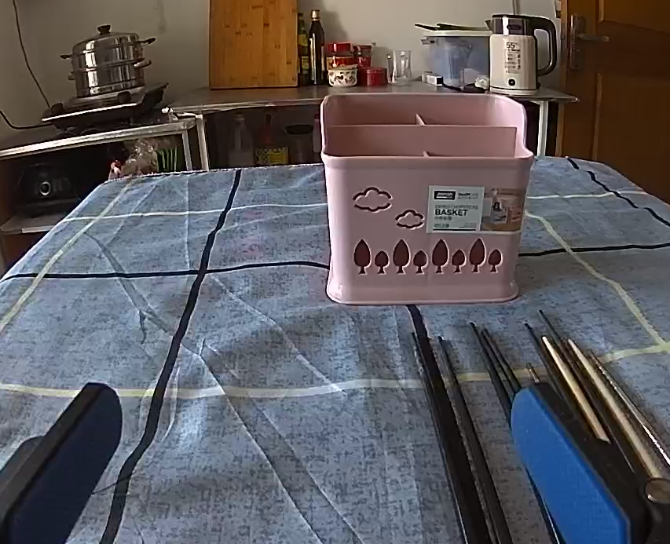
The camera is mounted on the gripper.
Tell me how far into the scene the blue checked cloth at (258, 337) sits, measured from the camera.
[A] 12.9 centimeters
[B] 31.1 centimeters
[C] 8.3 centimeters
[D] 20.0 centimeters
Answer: [B] 31.1 centimeters
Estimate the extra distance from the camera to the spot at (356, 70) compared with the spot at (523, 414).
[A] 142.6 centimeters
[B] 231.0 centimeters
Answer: [A] 142.6 centimeters
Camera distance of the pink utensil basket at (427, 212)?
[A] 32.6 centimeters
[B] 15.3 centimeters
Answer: [A] 32.6 centimeters
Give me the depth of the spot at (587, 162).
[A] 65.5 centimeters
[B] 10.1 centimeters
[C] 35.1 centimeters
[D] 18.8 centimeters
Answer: [A] 65.5 centimeters
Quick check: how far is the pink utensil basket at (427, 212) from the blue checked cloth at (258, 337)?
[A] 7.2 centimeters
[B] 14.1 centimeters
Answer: [B] 14.1 centimeters
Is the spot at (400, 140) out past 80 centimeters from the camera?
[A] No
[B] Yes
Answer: [A] No
